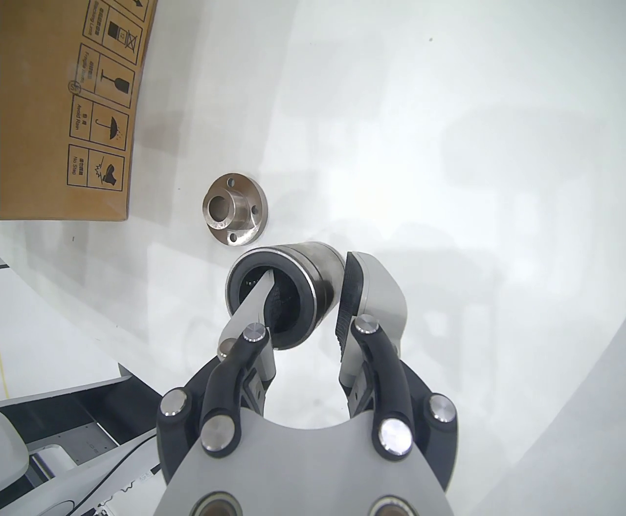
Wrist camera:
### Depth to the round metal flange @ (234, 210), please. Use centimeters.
Approximately 16.9 centimeters.

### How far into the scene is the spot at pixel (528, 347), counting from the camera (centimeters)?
Close to 14.0 centimeters.

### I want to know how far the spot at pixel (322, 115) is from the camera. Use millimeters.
I'd estimate 160 millimeters.

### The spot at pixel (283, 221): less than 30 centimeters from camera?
yes

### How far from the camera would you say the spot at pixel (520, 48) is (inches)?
Depth: 4.7 inches.

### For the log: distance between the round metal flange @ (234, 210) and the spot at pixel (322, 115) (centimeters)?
approx 9.0 centimeters

